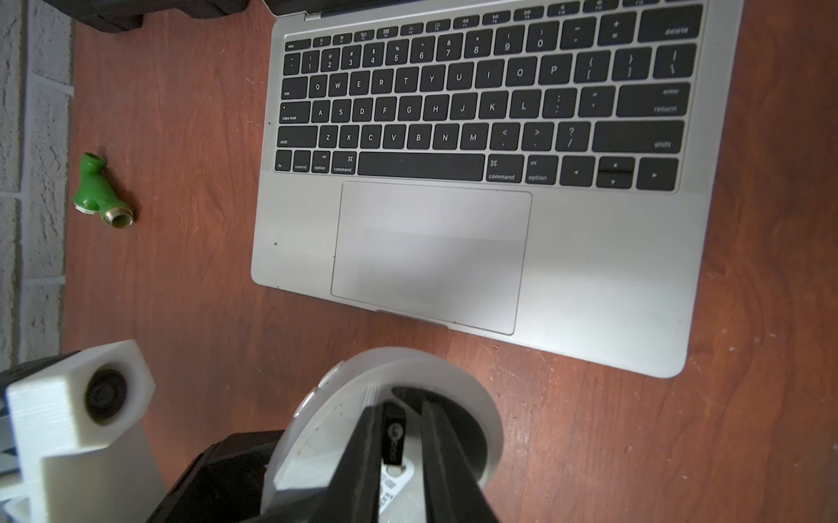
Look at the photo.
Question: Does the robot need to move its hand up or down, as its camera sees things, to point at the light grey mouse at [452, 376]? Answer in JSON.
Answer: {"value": "up"}

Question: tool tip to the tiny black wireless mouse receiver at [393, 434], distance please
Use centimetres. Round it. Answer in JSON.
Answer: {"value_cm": 1}

